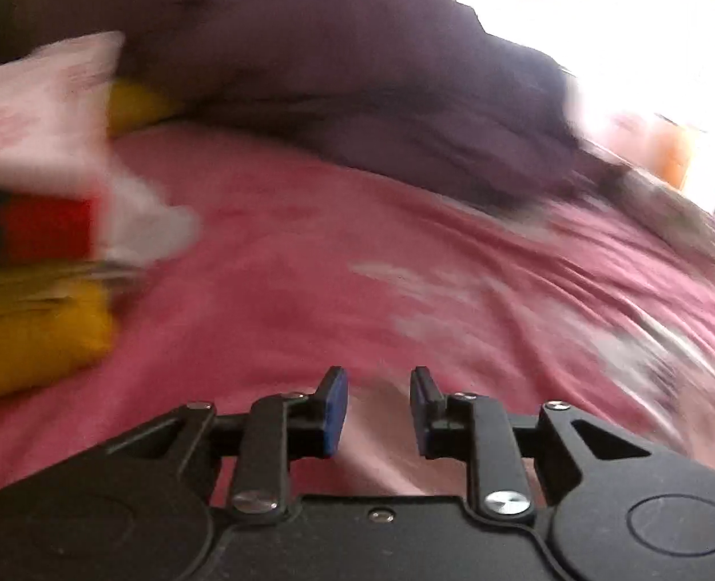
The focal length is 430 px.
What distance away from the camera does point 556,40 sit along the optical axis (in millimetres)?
2627

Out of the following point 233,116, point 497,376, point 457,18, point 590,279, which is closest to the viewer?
point 497,376

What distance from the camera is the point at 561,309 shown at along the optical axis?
1.129 feet

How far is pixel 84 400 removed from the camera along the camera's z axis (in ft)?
0.533

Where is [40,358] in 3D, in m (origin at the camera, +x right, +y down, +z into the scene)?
(-0.149, 0.032, 0.156)

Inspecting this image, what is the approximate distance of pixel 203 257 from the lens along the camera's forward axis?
29.4 cm

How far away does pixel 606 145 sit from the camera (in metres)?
2.844

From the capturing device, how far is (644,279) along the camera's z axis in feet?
1.501

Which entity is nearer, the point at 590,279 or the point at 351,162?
the point at 590,279

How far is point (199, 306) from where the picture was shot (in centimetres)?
24.7

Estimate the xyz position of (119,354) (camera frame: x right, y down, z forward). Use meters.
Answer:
(-0.123, 0.033, 0.193)

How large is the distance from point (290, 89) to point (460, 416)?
0.528 metres

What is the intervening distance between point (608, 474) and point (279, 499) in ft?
0.184

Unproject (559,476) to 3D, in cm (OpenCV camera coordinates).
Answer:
(3.9, 3.7, 7.0)

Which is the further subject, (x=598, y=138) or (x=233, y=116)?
(x=598, y=138)

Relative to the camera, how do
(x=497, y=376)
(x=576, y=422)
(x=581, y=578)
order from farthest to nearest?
(x=497, y=376), (x=576, y=422), (x=581, y=578)

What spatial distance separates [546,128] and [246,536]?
2.383 ft

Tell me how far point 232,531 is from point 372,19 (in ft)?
1.819

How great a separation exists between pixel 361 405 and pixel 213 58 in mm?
488

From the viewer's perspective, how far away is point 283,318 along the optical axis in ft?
0.849

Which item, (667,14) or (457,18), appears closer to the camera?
(457,18)

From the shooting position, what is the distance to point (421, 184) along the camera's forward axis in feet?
1.801

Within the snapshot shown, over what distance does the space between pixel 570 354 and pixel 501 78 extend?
0.445 meters
